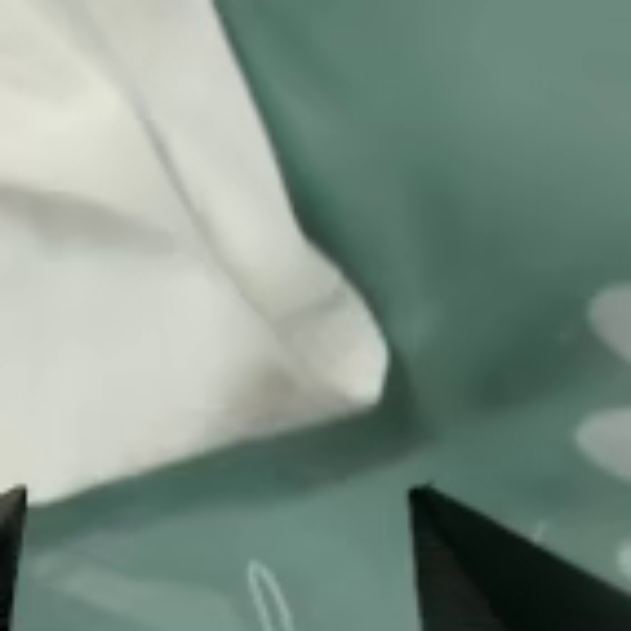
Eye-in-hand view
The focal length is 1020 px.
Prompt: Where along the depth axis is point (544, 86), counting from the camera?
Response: Approximately 15.1cm

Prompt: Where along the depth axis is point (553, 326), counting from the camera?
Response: Approximately 16.6cm

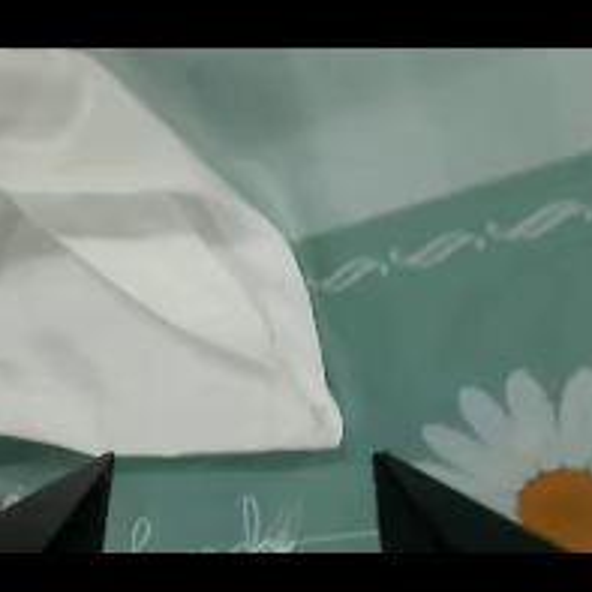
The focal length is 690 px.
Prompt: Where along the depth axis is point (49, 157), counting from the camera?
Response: Approximately 31.9cm

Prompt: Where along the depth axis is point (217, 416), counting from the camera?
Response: Approximately 32.6cm

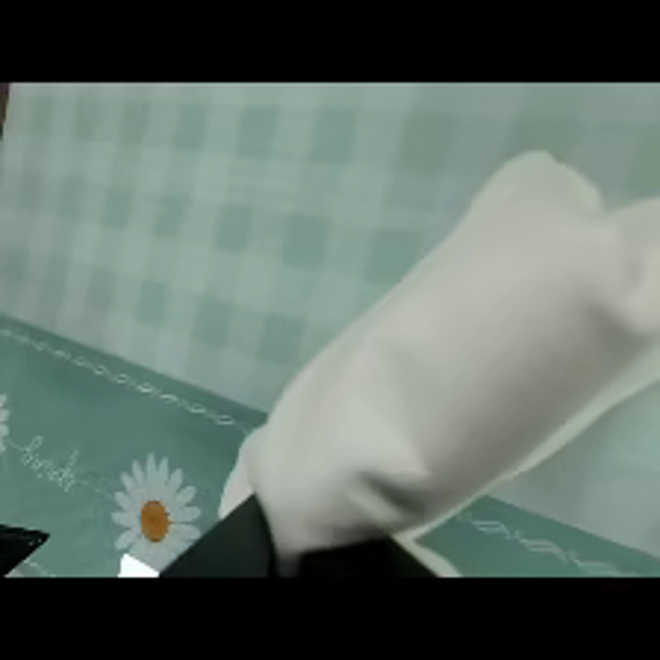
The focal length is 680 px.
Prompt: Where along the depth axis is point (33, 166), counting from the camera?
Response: Approximately 76.3cm

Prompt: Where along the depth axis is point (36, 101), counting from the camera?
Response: Approximately 75.9cm

